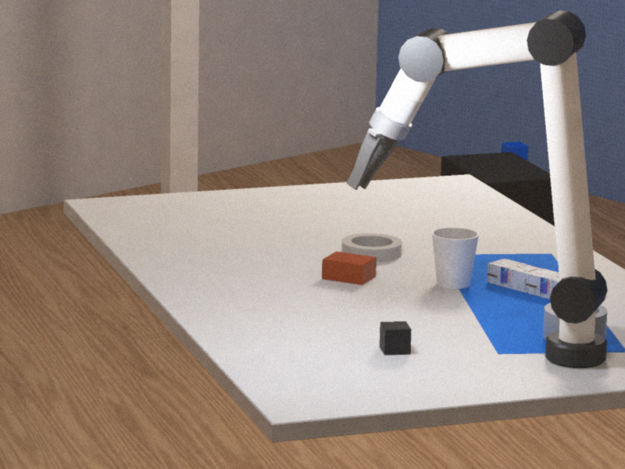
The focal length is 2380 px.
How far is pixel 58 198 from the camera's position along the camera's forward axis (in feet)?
24.982

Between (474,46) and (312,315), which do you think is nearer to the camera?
(474,46)

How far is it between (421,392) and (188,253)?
837 mm

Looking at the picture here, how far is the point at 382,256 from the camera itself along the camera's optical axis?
426.8cm

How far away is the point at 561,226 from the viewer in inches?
144.97

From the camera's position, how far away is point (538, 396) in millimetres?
3578

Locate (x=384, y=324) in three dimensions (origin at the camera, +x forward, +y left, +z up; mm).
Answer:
(3768, -115, -143)

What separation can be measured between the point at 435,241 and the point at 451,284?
0.080 metres

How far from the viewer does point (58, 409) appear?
225.34 inches

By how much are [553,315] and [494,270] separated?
33.6 centimetres

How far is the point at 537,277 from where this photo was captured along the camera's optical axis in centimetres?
407.7

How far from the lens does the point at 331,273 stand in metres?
4.146

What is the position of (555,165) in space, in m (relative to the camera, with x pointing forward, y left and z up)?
(3.662, -0.374, 0.107)

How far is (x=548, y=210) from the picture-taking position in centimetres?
611.4

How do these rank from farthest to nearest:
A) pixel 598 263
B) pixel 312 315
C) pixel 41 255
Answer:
pixel 41 255
pixel 598 263
pixel 312 315

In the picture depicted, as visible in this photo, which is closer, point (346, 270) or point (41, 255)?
point (346, 270)

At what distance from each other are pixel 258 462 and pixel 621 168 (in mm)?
2701
